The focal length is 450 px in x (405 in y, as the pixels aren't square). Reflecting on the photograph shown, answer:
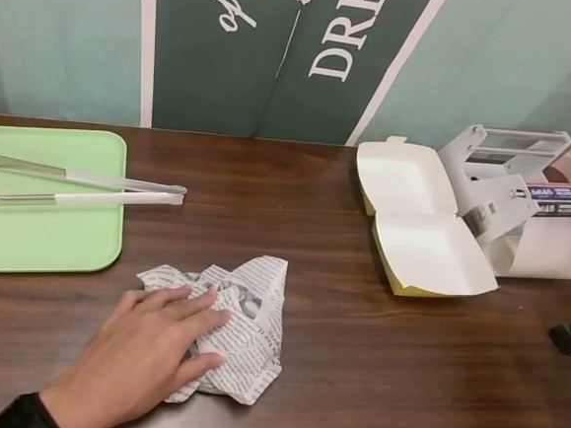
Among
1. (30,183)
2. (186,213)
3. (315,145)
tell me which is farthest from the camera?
(315,145)

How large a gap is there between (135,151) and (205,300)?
0.29m

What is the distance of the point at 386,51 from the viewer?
553mm

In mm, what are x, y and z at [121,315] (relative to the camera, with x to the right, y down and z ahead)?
(-138, 95, 371)

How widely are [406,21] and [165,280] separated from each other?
40.7cm

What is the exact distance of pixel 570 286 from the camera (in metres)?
0.65

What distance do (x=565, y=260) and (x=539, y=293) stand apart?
63mm

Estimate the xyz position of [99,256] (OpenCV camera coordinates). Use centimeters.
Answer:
(-19.8, 5.1, 46.5)

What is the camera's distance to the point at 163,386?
1.148 ft

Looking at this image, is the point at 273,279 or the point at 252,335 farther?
the point at 273,279

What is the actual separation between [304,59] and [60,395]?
1.533ft

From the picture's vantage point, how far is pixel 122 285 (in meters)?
0.47

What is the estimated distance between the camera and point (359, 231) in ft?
1.98

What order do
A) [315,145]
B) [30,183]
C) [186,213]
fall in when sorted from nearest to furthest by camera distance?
[30,183], [186,213], [315,145]

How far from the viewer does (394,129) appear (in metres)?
0.68

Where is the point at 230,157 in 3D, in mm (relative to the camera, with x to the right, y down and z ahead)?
(-78, -87, 632)

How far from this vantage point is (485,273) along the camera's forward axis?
559mm

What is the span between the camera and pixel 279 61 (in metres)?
0.54

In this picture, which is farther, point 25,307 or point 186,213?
point 186,213

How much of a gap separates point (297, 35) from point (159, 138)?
0.813 feet

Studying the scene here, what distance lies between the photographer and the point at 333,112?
2.072 ft

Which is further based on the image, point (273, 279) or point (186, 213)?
point (186, 213)

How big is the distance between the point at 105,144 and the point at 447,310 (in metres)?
0.47
